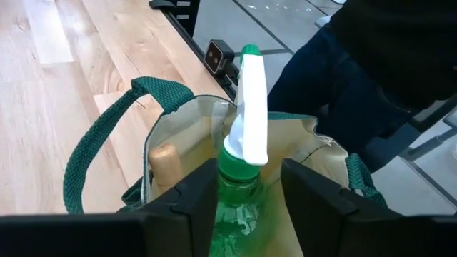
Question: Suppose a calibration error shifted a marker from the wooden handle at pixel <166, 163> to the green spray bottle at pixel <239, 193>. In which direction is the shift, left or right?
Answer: right

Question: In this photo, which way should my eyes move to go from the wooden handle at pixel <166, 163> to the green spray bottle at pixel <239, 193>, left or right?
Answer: right

